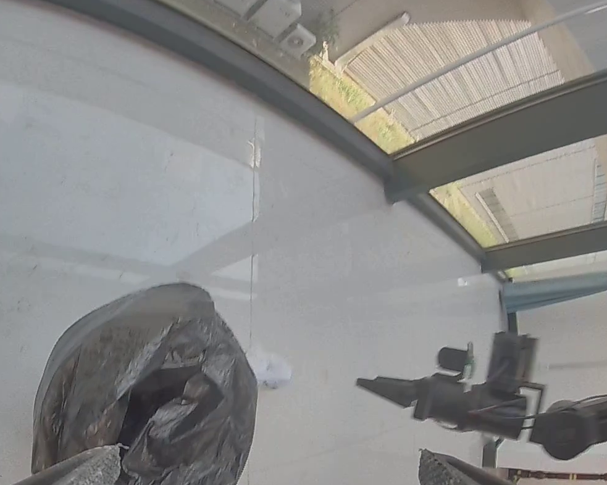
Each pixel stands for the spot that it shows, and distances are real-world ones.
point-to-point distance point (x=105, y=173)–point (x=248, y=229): 31.8 cm
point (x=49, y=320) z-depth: 37.3 cm
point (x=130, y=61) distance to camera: 58.4 cm
